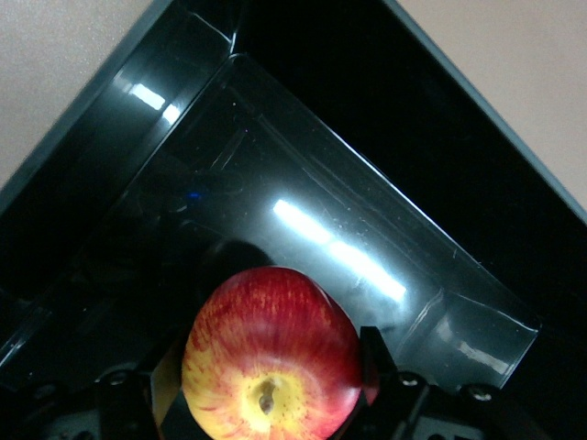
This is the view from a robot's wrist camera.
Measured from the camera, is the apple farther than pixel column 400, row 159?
no
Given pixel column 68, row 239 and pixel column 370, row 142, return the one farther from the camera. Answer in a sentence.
Pixel column 370, row 142 is deeper.
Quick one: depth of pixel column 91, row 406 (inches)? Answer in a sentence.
It's about 4.1 inches away.
